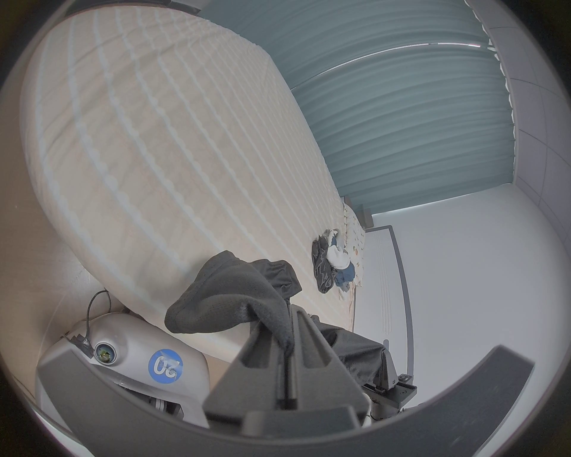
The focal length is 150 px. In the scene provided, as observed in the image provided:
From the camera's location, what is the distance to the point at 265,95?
590 millimetres

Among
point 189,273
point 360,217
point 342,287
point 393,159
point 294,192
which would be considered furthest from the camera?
point 360,217

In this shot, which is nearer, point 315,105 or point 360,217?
point 315,105

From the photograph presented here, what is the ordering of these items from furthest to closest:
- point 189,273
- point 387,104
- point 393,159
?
point 393,159 > point 387,104 > point 189,273

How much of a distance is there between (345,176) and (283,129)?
1.24 metres

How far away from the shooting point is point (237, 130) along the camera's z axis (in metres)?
0.39

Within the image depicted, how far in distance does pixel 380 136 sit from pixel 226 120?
1.57m

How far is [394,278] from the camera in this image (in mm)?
1089

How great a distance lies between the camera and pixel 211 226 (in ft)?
0.92

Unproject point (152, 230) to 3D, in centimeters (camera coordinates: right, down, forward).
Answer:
(-19.9, 0.3, 18.7)

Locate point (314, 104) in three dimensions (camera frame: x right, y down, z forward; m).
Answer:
(0.291, -1.221, 1.260)

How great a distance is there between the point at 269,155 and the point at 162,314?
532mm

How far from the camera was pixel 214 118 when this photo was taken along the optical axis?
32.1 cm

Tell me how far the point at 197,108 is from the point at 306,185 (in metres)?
0.58

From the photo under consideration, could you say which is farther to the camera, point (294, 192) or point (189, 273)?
point (294, 192)

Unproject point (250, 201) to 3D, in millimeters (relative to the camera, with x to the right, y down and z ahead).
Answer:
(-89, -70, 392)

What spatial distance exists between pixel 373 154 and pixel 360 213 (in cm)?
74.0

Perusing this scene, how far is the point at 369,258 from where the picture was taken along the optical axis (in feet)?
4.53

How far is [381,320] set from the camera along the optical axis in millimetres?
910

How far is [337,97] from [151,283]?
178.6 cm

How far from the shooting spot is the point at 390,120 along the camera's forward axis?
1.11 metres

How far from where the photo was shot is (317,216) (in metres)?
0.79

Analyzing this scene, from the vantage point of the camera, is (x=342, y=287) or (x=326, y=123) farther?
(x=326, y=123)
